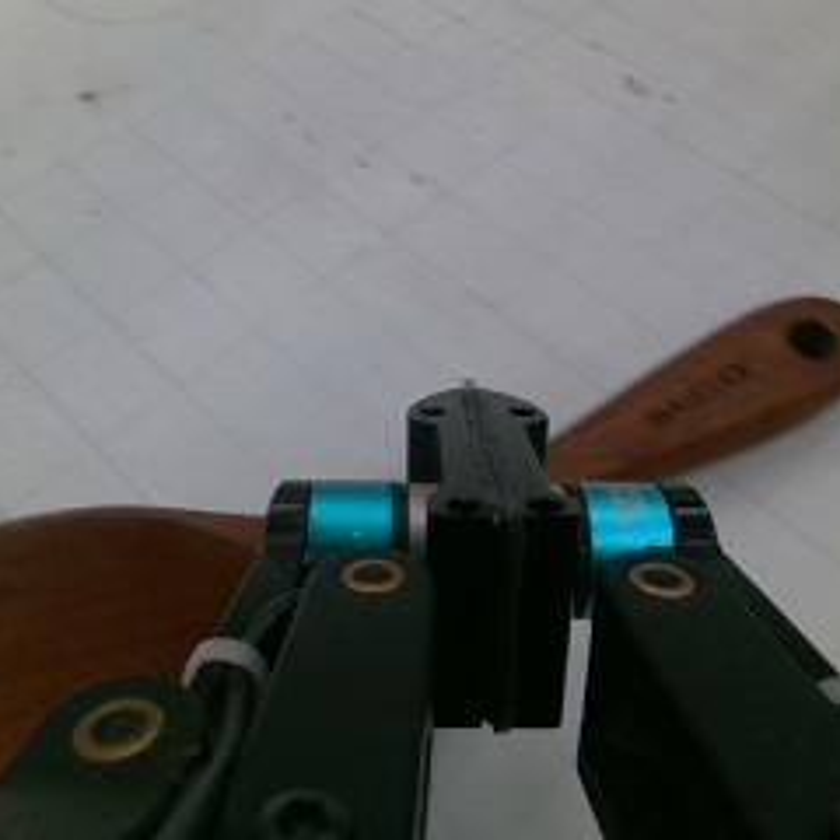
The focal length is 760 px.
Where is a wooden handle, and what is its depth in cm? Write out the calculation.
Position in the image: (743, 386)
Edge pixels: (682, 351), (738, 448)
Size in the image = √((738 − 682)² + (448 − 351)²) = 112 px
True size ≈ 2.2 cm
Depth = focal length × true size / size in the image = 760 × 2.2 / 112 = 14.9 cm
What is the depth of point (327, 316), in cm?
16.1
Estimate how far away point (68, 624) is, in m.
0.10
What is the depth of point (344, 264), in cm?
16.9
